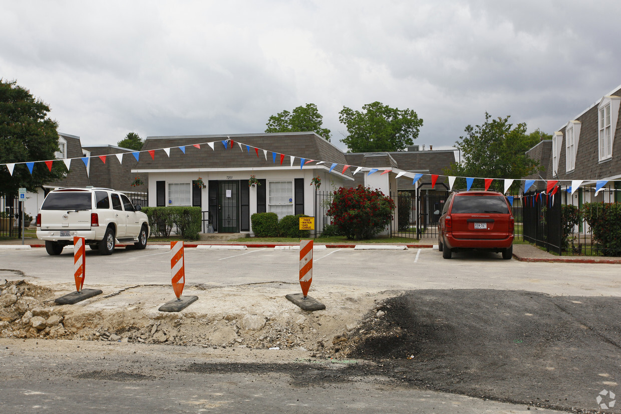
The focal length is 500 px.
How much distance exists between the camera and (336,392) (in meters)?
4.44

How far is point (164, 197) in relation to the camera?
974 inches

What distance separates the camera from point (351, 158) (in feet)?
123

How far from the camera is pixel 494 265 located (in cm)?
1288

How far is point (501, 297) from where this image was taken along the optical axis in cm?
784

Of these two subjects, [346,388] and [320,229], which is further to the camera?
[320,229]

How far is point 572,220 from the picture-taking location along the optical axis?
14.8 m

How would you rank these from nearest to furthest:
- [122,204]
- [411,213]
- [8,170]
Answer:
[122,204] → [8,170] → [411,213]

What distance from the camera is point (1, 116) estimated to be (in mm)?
22641

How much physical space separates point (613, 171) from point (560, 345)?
643 inches

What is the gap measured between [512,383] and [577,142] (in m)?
24.2

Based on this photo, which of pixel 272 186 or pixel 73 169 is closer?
pixel 272 186

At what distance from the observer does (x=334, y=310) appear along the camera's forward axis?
23.4 ft

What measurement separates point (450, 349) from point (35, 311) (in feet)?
19.2

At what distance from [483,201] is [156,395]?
37.0ft

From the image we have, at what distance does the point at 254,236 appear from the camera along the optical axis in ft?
77.7

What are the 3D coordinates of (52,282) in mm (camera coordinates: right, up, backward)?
(-4833, -1419, -9445)

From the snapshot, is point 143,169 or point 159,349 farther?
point 143,169

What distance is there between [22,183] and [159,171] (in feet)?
19.8

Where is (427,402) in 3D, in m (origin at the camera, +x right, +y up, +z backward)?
(0.97, -1.62, -4.17)

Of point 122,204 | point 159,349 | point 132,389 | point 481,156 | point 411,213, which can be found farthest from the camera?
point 411,213

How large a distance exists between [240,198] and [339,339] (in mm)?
18452

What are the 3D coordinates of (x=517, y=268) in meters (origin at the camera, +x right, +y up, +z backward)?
(4.99, -1.47, -12.14)
